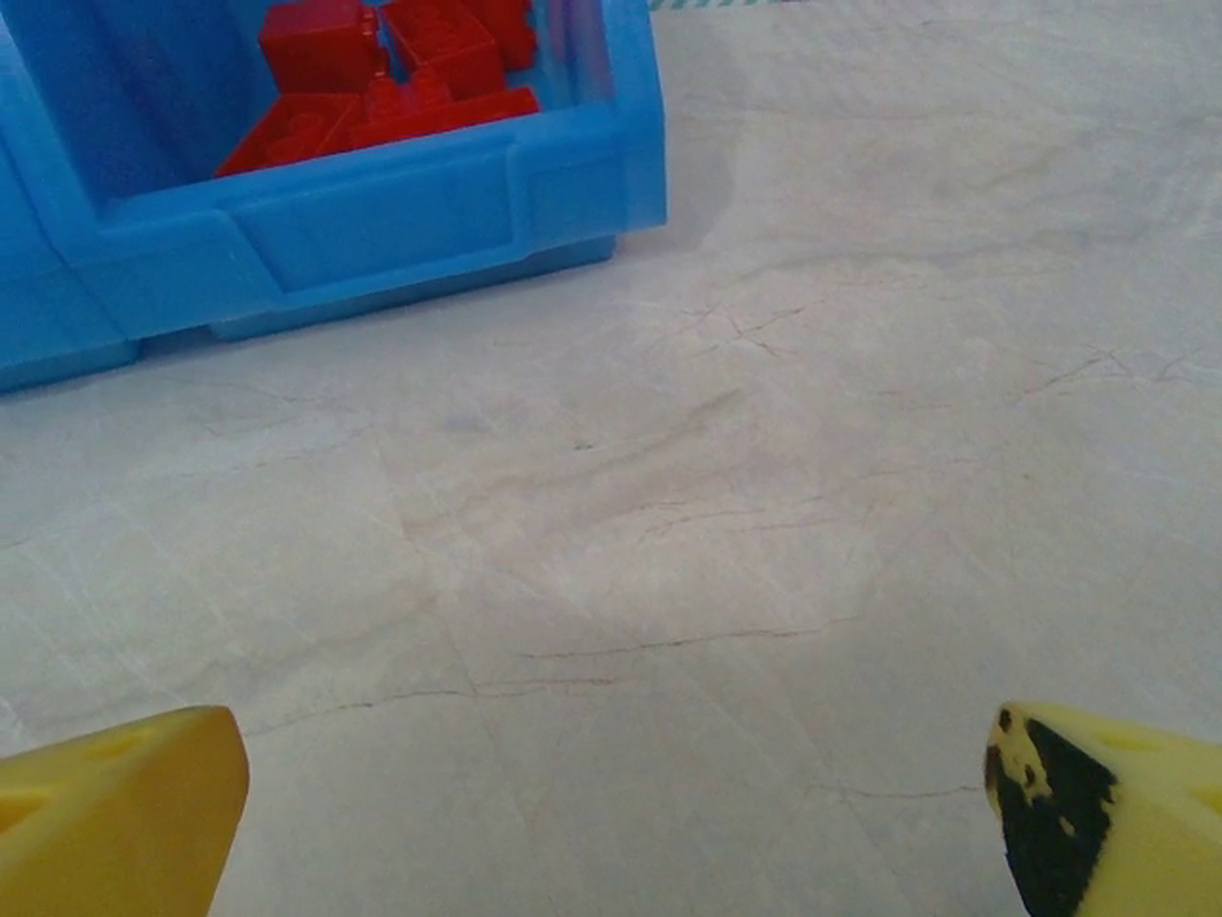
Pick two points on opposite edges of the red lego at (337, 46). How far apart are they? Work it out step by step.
Actual size ≈ 4.4 cm
Edge pixels: (262, 46), (380, 46)
Size in the image = 380 − 262 = 118 px
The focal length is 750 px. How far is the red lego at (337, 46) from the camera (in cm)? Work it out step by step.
Distance = focal length × actual size / size in the image = 750 × 4.4 / 118 = 28.0 cm
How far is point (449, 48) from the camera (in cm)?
28.7
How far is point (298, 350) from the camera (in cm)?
23.0
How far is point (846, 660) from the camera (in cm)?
15.7
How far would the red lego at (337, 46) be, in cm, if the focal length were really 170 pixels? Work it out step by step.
Distance = focal length × actual size / size in the image = 170 × 4.4 / 118 = 6.3 cm
